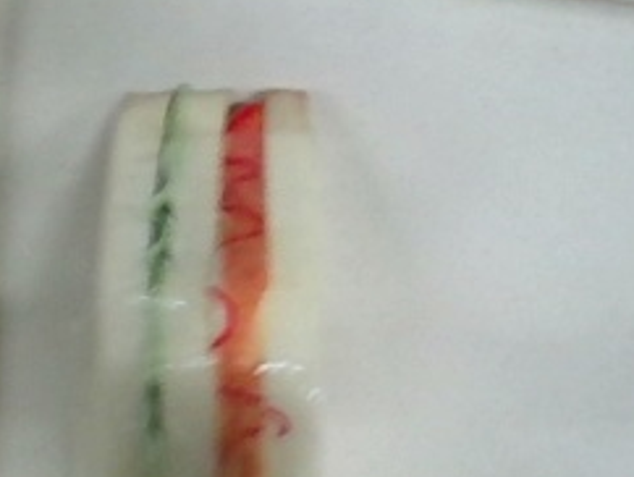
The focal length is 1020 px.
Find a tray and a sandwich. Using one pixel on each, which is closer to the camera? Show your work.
Tray: at (614, 326), depth ≈ 28.4 cm
Sandwich: at (205, 425), depth ≈ 19.9 cm
Depths: 19.9 < 28.4
Answer: sandwich
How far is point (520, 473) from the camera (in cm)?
29.6
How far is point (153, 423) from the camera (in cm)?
20.0
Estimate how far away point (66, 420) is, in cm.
28.6
